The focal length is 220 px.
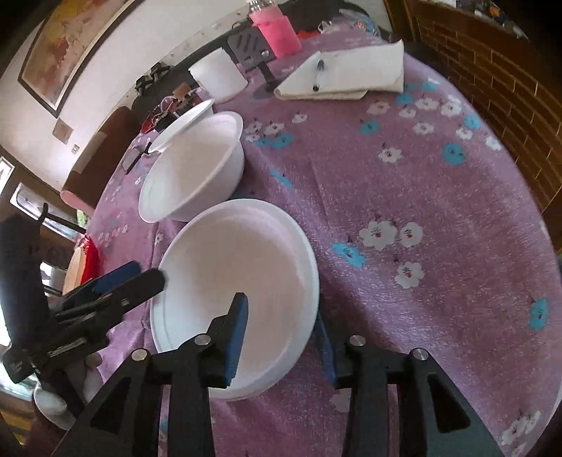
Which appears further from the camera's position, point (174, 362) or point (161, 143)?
point (161, 143)

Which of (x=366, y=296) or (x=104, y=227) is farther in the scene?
(x=104, y=227)

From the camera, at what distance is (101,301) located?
0.321 ft

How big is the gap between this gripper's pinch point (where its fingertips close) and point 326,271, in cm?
4.2

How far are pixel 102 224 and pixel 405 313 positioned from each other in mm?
622

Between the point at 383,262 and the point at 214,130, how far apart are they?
234 millimetres

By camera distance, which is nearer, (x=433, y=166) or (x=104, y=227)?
(x=433, y=166)

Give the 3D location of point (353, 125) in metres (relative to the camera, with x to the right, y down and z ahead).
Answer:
(0.080, -0.123, 0.194)

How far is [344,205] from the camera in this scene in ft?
0.536

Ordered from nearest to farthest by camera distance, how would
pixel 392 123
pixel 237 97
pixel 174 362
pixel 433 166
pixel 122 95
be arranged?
pixel 174 362
pixel 433 166
pixel 392 123
pixel 237 97
pixel 122 95

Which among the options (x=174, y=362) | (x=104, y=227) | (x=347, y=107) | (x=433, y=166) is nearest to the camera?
(x=174, y=362)

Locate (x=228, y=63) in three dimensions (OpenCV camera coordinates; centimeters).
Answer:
(-9.6, -34.7, 30.3)

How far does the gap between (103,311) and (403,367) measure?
15.0cm

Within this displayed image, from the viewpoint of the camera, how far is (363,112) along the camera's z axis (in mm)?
195

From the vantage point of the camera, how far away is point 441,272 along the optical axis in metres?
0.112

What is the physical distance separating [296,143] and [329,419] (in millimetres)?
249

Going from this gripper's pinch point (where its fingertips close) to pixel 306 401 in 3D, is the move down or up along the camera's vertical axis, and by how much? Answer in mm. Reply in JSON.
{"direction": "down", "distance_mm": 69}

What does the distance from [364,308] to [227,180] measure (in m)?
0.152

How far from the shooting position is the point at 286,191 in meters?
0.194

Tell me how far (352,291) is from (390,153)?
0.413ft

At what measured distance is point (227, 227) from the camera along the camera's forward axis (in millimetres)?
150

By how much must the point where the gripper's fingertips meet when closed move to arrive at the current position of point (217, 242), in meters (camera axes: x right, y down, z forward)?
(-0.045, -0.036, 0.027)

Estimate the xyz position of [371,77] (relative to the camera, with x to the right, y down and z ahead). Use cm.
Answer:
(11.9, -20.8, 19.3)

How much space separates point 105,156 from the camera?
3.826ft

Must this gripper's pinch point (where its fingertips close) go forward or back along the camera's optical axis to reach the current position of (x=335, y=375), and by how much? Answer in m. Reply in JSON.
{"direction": "back", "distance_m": 0.065}

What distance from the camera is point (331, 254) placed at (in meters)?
0.152

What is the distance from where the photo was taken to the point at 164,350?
12.7 centimetres
